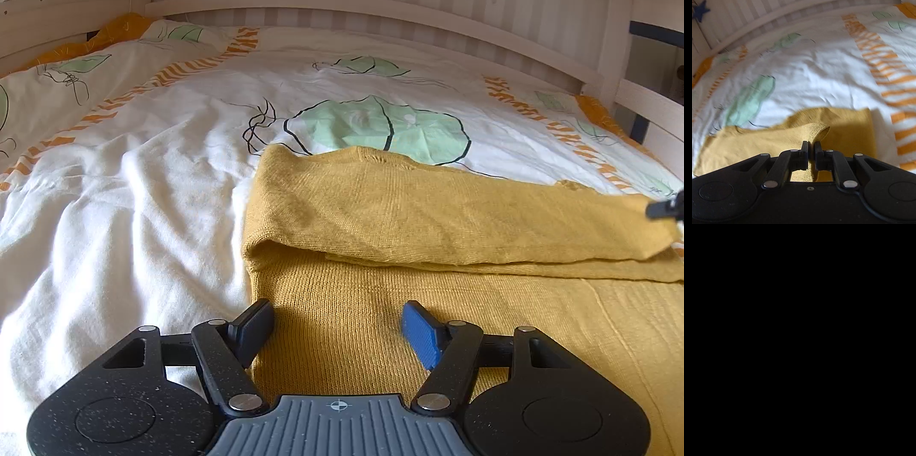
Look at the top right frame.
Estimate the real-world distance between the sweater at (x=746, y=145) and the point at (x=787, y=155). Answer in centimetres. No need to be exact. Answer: It's about 19 cm.
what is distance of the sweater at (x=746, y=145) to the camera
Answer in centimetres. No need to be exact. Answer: I'd say 24 cm.
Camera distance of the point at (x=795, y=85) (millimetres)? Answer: The point at (x=795, y=85) sits about 337 mm away.
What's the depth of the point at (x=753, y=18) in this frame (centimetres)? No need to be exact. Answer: The point at (x=753, y=18) sits about 86 cm away.
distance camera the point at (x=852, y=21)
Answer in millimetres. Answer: Close to 622 mm.
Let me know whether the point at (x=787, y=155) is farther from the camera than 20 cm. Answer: no
